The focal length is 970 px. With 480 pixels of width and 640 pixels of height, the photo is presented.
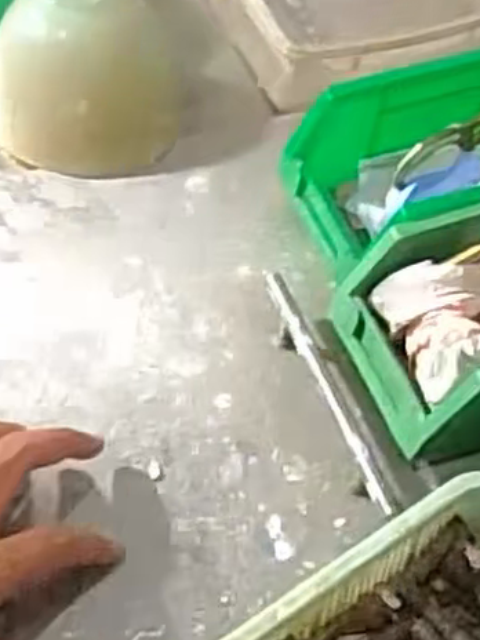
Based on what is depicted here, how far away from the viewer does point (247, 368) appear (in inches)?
21.13

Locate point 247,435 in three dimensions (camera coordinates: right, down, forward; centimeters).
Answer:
(0.4, 6.1, 51.5)

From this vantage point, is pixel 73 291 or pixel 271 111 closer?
pixel 73 291

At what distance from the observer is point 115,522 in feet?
1.592

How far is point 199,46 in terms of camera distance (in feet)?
2.121

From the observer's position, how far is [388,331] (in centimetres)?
52.2

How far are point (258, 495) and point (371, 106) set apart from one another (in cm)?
22.9

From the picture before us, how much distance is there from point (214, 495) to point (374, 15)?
0.396 m

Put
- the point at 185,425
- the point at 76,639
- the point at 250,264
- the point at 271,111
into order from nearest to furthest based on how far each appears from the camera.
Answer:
the point at 76,639 < the point at 185,425 < the point at 250,264 < the point at 271,111

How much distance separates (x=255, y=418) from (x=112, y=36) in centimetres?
24.4

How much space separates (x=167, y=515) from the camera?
1.595ft

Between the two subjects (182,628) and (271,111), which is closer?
(182,628)

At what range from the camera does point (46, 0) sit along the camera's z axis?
567 millimetres

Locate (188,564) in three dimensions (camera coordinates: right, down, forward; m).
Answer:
(-0.025, 0.120, 0.474)

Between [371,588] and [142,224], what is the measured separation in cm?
25.2

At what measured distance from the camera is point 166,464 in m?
0.499

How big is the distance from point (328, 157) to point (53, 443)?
0.776 ft

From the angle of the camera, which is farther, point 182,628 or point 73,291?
point 73,291

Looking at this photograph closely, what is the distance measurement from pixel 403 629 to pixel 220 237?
25.4cm

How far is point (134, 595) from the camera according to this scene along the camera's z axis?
463 millimetres

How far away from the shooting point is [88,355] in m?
0.529

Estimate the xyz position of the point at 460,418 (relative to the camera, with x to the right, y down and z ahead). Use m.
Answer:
(0.114, 0.051, 0.498)

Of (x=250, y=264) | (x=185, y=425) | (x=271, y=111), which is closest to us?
(x=185, y=425)
